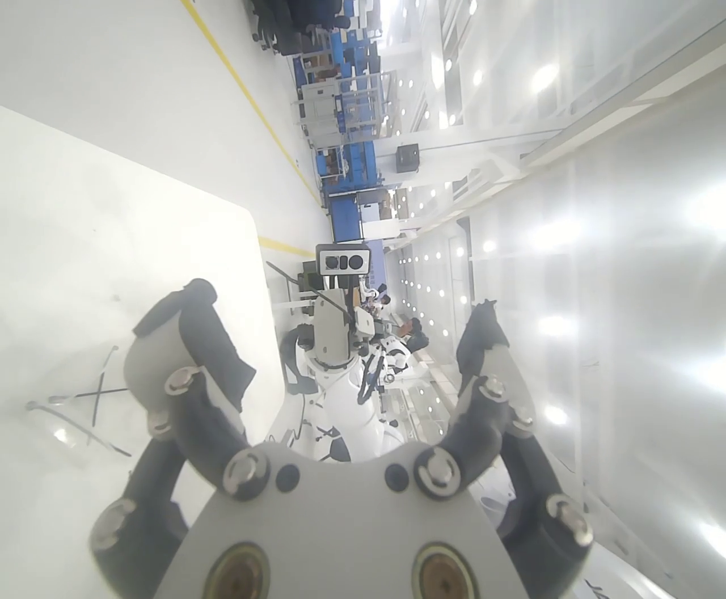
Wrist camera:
What's the camera depth reading for point x=570, y=312? Measure in centimeters. Round it. approximately 417 centimeters
what is the distance from camera to point x=514, y=100 minus the distance to point x=628, y=363
Measure in centimeters. Round it. approximately 94 centimeters
If I'm looking through this camera, how far away is point x=49, y=269? Measure in centimeters. Round it. approximately 25 centimeters
Say how far point x=514, y=100 is from point x=545, y=109. Measure in centimeters. Round it. approximately 68 centimeters
